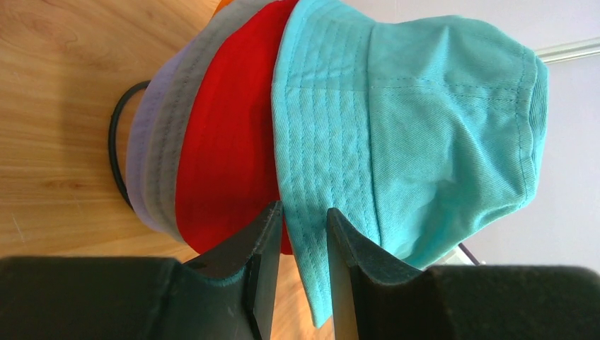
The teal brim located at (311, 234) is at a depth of 14.2 cm.
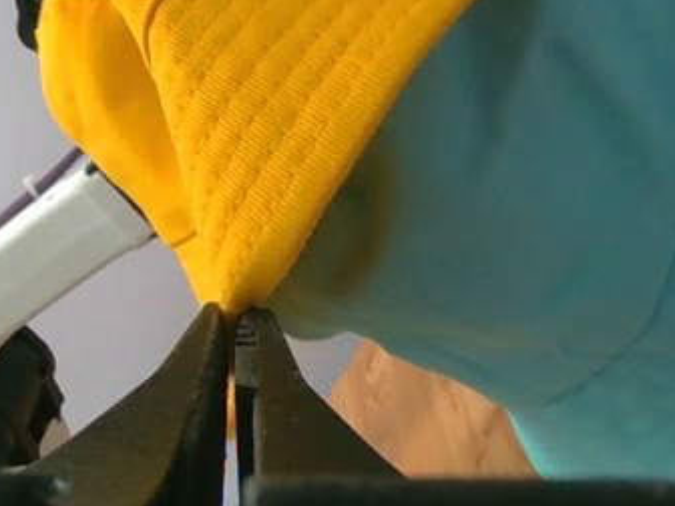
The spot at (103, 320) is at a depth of 95.9 cm.
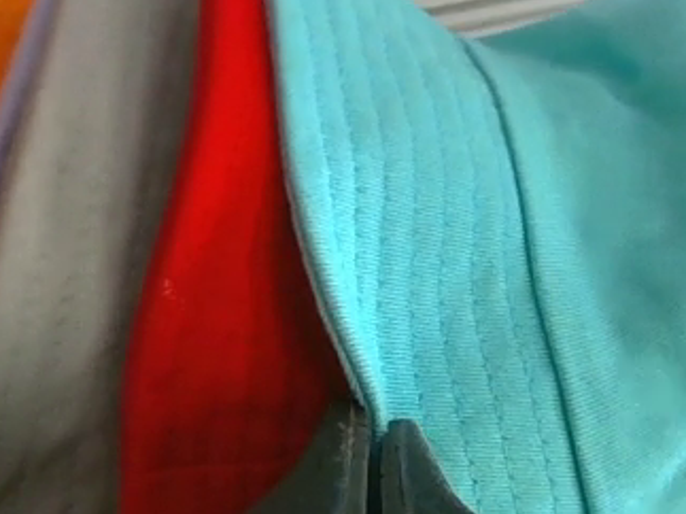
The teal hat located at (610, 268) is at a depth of 17.3 cm.
